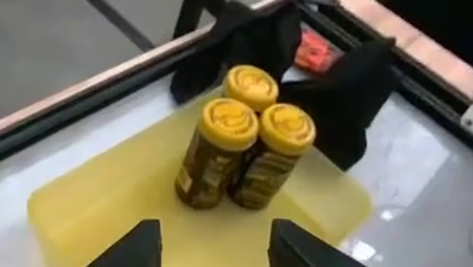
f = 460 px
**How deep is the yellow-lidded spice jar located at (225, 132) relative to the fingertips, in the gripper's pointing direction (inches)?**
roughly 10.1 in

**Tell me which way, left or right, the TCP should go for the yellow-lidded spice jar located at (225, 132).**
right

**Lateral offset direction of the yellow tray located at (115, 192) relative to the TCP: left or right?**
left

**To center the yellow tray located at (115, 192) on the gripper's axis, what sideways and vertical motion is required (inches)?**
left: 2.8 in / down: 4.7 in

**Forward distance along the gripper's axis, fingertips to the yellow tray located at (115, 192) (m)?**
roughly 0.306 m

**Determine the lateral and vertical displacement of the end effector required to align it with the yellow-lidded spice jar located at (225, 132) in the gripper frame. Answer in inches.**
right: 1.1 in / down: 1.8 in

